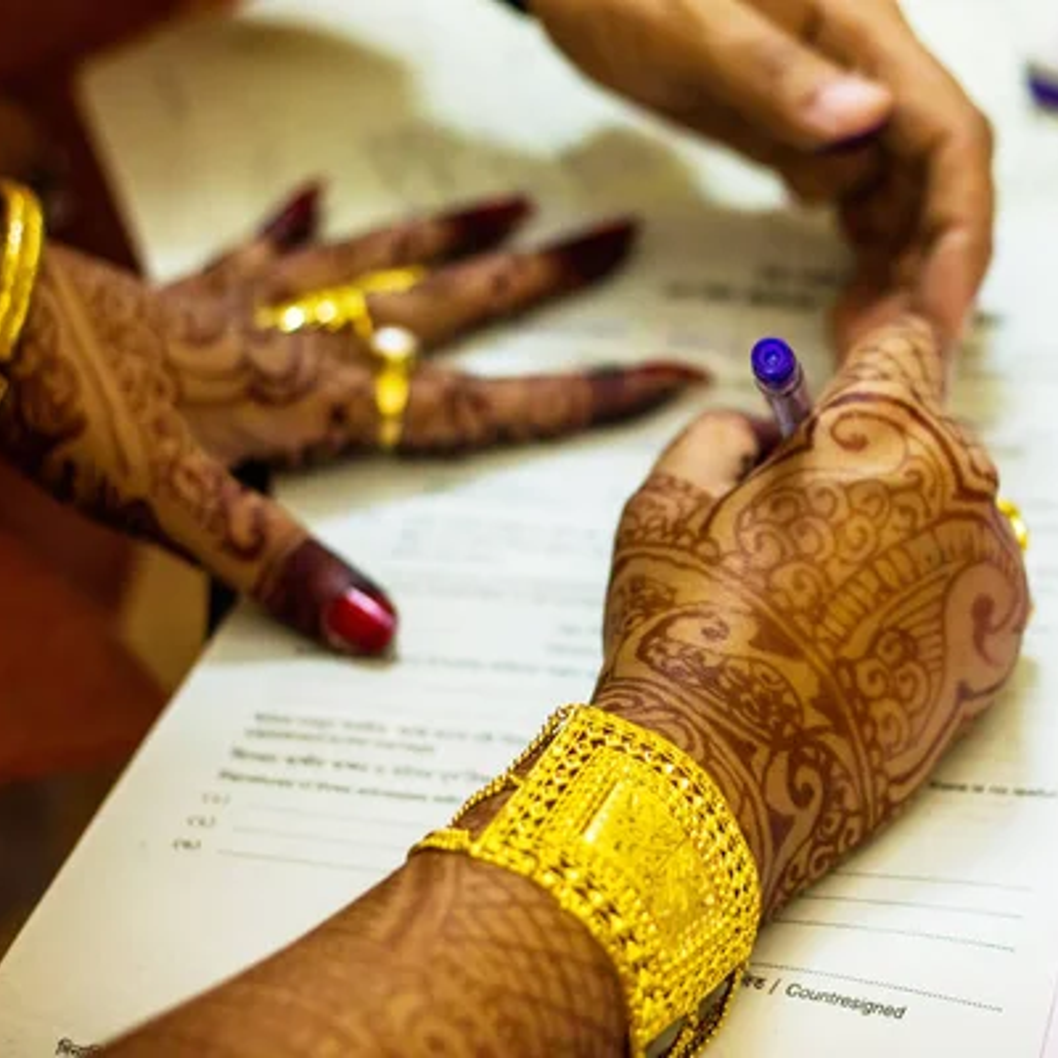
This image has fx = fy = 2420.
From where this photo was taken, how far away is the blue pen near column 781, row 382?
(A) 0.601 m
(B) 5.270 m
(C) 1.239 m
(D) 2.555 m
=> A
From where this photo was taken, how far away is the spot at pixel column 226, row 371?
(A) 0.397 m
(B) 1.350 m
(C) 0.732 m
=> C
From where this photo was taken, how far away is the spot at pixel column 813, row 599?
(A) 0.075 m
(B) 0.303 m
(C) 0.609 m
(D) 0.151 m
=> C
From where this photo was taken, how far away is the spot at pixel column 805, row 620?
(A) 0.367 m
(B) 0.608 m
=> B
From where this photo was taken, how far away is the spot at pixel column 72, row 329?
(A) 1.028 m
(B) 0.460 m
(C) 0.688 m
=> C
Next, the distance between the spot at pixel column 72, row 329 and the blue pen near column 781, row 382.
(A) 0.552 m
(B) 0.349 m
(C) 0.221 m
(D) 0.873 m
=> C
